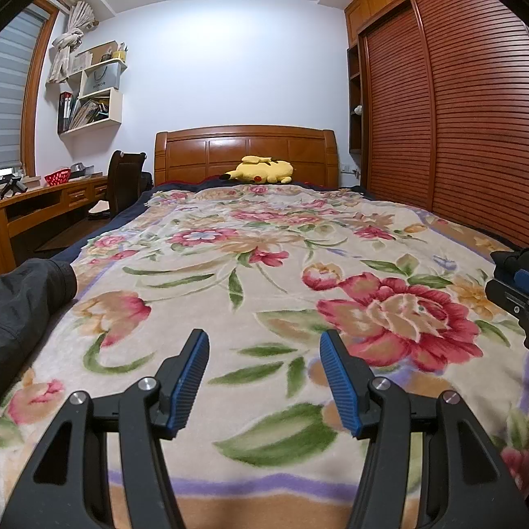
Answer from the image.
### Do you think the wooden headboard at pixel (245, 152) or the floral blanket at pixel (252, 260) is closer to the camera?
the floral blanket

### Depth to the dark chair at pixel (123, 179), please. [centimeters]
117.1 centimeters

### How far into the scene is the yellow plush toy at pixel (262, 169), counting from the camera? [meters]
1.627 meters

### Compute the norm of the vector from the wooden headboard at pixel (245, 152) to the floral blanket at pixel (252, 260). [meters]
1.503 meters

